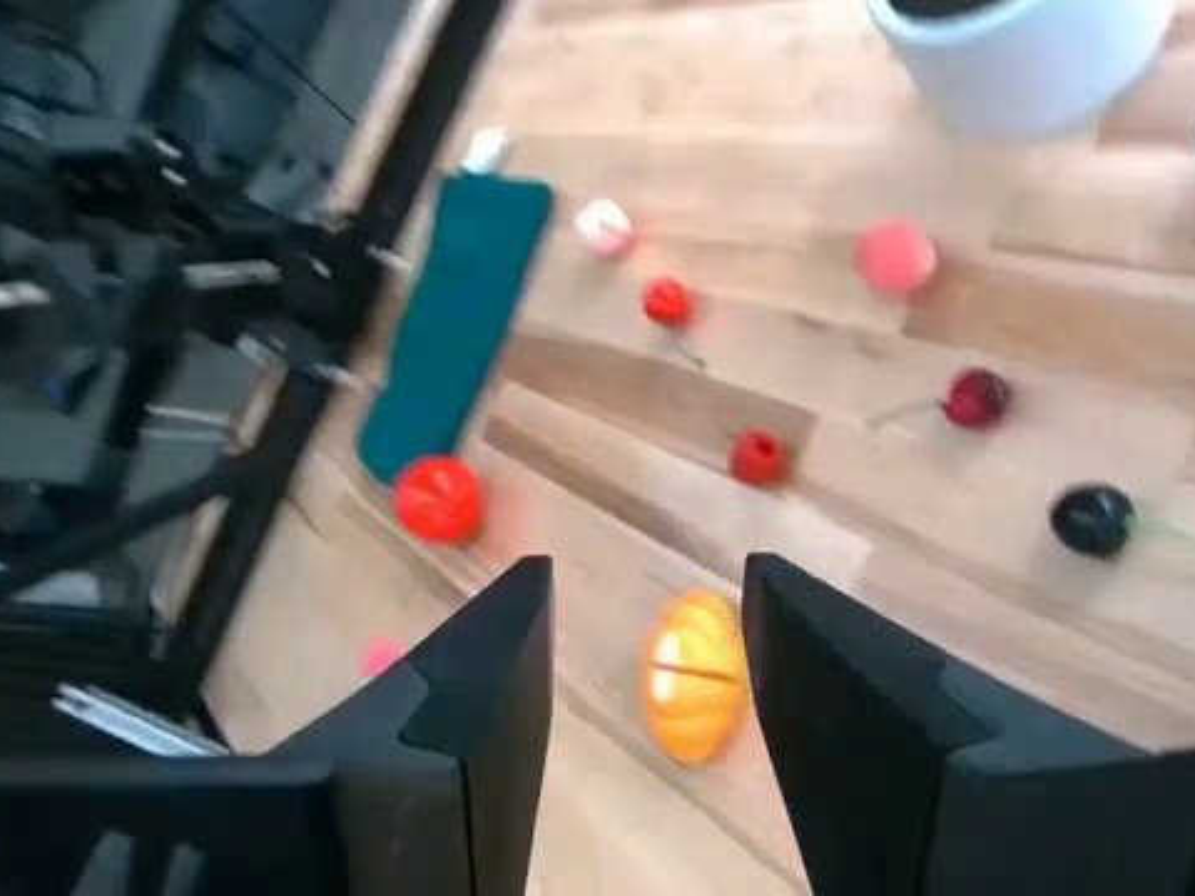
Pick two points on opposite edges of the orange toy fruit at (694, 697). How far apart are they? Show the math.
Real size ≈ 7.2 cm
Opposite edges: (694, 593), (694, 762)
Apparent size = 762 - 593 = 169 px
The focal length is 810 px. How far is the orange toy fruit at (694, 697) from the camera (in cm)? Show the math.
Distance from the camera = focal length * real size / apparent size = 810 * 7.2 / 169 = 34.5 cm
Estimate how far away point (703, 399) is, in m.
0.42
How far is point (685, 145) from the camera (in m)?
0.48
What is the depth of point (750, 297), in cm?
41.6
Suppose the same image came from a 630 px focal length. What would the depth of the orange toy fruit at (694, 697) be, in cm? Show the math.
Distance from the camera = focal length * real size / apparent size = 630 * 7.2 / 169 = 26.8 cm
